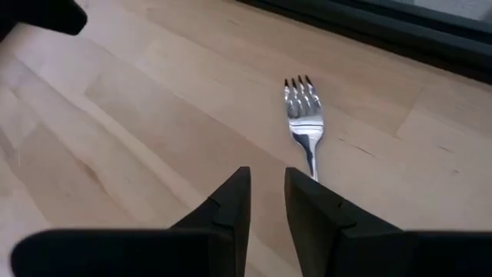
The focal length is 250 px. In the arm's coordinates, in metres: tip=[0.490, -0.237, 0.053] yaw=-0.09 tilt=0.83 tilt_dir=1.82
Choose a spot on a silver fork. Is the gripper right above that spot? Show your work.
Silver fork: at (303, 115)
Where the gripper would land: (289, 200)
Offset right in the picture ≈ 0.014 m
Offset up in the picture ≈ 0.055 m
Picture right, in the arm's axes = (cos(yaw), sin(yaw)) = (cos(-0.09), sin(-0.09)) = (0.996, -0.090)
Picture up, in the arm's axes = (-sin(yaw), cos(yaw)) = (0.090, 0.996)
Move = offset right × picture right + offset up × picture up = 0.014 × (0.996, -0.090) + 0.055 × (0.090, 0.996) = (0.019, 0.054) m
Target = tip + move = (0.490, -0.237) + (0.019, 0.054) = (0.509, -0.183) m
Distance to move = √(0.019² + 0.054²) = 0.057 m
Lined up (within 0.02 m)? 0.057 ≥ 0.02, so no
